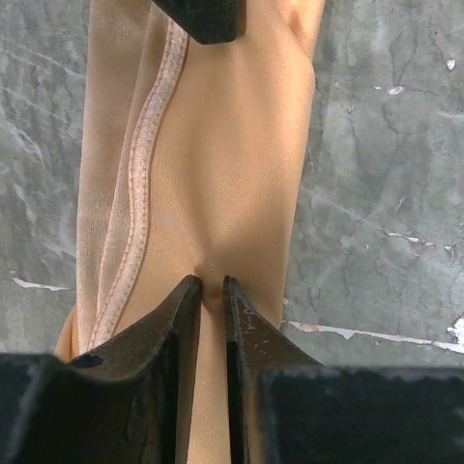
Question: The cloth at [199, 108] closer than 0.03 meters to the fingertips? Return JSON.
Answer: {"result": false}

